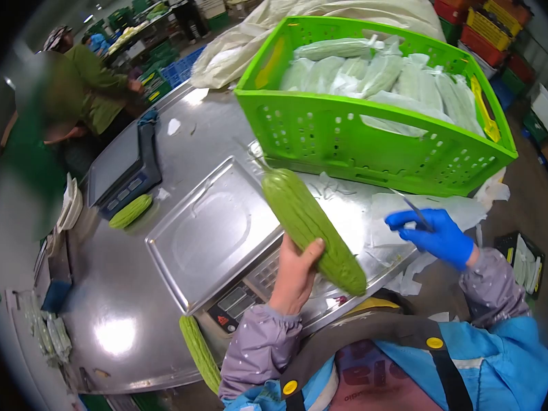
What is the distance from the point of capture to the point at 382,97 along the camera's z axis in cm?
37.5

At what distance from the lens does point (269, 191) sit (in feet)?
0.841

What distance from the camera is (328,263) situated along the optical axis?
28.3 centimetres

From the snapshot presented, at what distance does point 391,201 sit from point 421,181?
0.332 feet

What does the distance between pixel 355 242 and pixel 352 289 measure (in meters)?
0.206

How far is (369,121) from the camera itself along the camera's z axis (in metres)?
0.390

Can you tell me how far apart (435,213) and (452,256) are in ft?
0.228

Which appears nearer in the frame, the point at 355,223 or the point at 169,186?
the point at 355,223

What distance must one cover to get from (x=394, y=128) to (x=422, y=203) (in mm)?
243

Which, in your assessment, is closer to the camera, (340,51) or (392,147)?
(392,147)

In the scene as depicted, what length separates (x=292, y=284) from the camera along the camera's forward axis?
26.9 cm

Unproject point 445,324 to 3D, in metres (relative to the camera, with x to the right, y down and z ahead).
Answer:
(0.248, 0.176, 0.195)

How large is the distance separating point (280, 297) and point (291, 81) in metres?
0.511

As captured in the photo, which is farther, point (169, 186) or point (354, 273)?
point (169, 186)

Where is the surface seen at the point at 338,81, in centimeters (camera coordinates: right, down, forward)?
(15.1, -29.9, 43.0)

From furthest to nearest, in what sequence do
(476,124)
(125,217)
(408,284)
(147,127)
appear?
(408,284)
(147,127)
(125,217)
(476,124)

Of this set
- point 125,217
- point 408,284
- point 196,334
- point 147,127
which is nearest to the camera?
point 196,334

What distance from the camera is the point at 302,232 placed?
26.5 centimetres

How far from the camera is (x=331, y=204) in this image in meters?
0.536

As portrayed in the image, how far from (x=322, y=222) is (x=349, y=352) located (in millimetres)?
185

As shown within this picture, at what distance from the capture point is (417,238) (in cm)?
24.3

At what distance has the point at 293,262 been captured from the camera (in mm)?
279

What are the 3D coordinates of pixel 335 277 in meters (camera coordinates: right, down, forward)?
(0.091, 0.108, 0.295)
